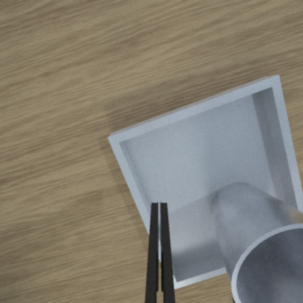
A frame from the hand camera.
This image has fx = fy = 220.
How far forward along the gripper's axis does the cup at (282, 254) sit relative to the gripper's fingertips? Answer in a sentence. Looking down the gripper's axis, the fingertips are behind the cup at (282, 254) by 4.5 cm.
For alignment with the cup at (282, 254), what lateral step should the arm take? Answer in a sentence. The off-center distance of the cup at (282, 254) from the gripper centerline is 10.0 cm to the right.
